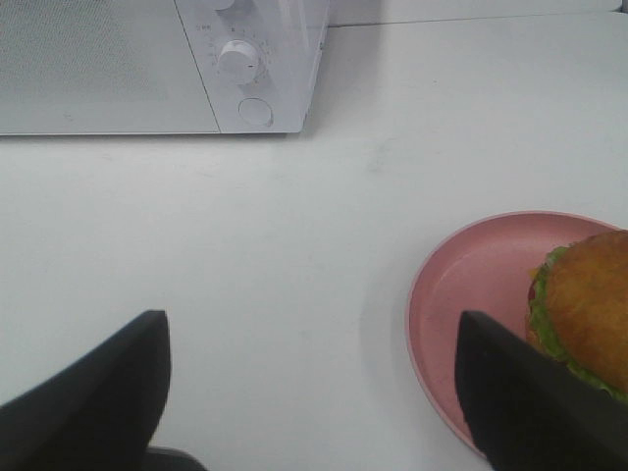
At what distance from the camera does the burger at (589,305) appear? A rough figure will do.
~28 centimetres
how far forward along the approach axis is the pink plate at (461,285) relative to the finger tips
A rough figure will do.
~24 centimetres
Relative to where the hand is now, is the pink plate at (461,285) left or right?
right
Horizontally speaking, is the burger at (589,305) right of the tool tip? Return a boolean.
true
